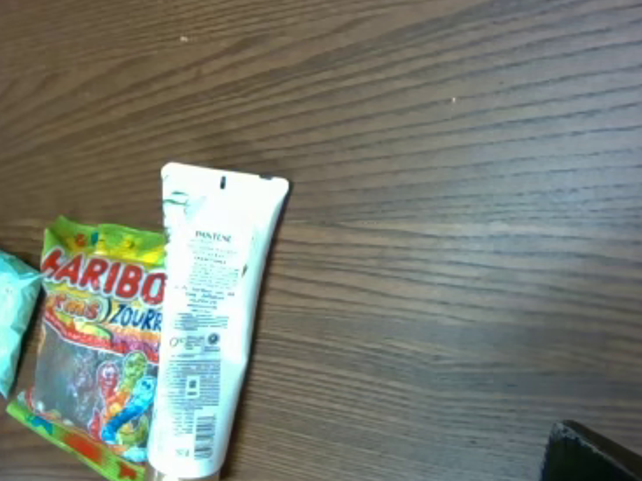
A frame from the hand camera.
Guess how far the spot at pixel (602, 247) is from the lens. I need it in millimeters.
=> 289 millimeters
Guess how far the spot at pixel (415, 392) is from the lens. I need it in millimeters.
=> 325 millimeters
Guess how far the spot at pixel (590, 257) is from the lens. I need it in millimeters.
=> 291 millimeters
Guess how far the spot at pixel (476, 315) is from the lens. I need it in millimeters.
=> 313 millimeters
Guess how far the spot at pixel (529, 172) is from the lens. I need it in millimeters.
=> 302 millimeters
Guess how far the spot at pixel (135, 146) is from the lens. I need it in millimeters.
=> 405 millimeters
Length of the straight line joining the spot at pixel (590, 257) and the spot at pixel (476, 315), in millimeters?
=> 62 millimeters
